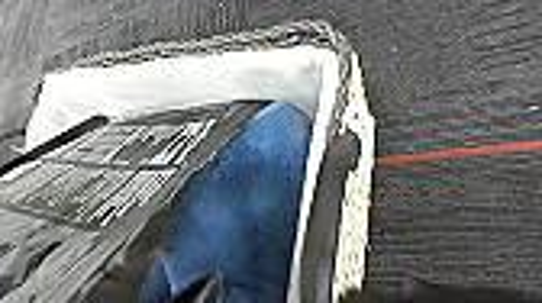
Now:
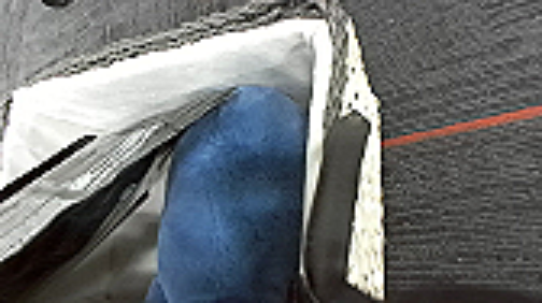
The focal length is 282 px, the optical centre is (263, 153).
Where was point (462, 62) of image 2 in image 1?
[452, 96]
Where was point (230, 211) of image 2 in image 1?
[236, 204]
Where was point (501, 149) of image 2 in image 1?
[477, 177]
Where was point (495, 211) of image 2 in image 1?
[465, 231]
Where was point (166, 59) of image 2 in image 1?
[192, 66]
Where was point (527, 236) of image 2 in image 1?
[490, 255]
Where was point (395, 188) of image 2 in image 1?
[382, 201]
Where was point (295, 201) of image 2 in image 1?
[292, 202]
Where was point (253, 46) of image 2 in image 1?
[271, 64]
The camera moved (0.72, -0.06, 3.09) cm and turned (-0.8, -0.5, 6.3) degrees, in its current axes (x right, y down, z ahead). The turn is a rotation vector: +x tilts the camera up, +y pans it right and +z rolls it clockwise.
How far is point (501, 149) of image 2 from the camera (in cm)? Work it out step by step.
Same point in image 1: (477, 177)
Lens distortion: small
Without the rotation = (477, 177) rotated by (0.8, 0.5, -6.3) degrees = (482, 149)
Shift in x = 482 - 501 = -19 px
Pixels from centre = 482 - 263 = 219 px
Depth = (focal length · move right - pixels from centre · move ahead) / shift = (282 · 0.72 - 219 · 3.09) / (-19) = (203.04 - 676.71) / (-19) = -473.67 / (-19) = 24.9 cm
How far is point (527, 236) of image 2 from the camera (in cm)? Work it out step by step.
Same point in image 1: (490, 255)
Lens distortion: small
Without the rotation = (490, 255) rotated by (0.8, 0.5, -6.3) degrees = (503, 226)
Shift in x = 503 - 527 = -24 px
Pixels from centre = 503 - 263 = 240 px
Depth = (focal length · move right - pixels from centre · move ahead) / shift = (282 · 0.72 - 240 · 3.09) / (-24) = (203.04 - 741.6) / (-24) = -538.56 / (-24) = 22.4 cm
